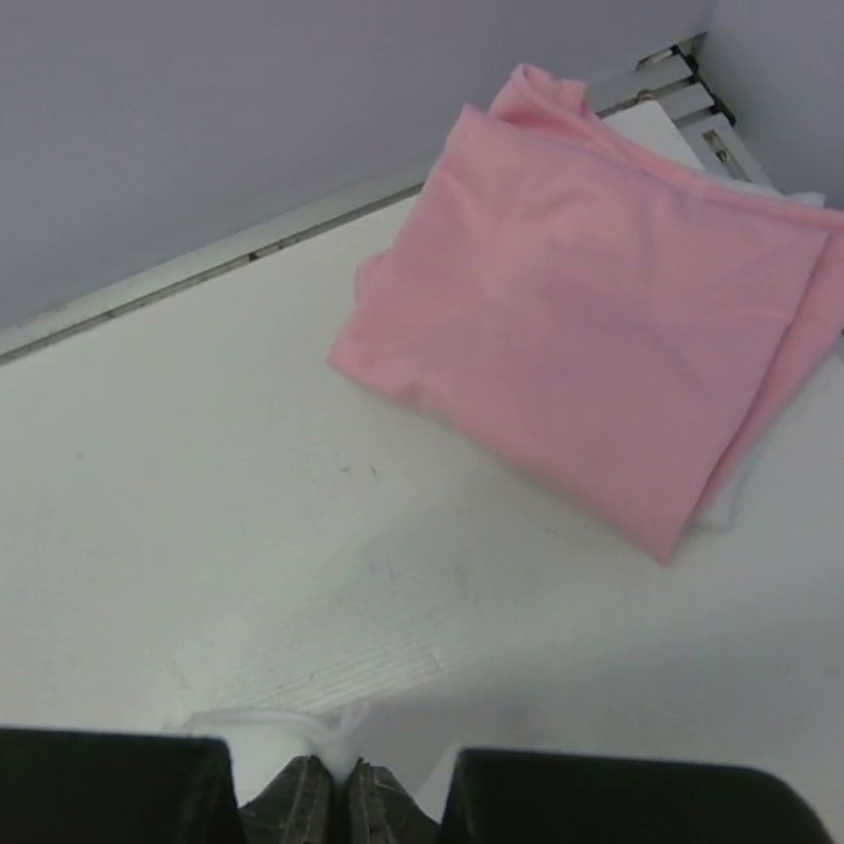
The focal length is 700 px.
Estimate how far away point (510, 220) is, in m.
0.393
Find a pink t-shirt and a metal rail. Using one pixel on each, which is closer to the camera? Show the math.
Pink t-shirt: at (607, 334), depth ≈ 36.4 cm
Metal rail: at (220, 259), depth ≈ 47.2 cm
Compare the depths: 36.4 < 47.2
Answer: pink t-shirt
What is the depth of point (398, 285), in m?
0.397
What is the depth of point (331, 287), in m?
0.426
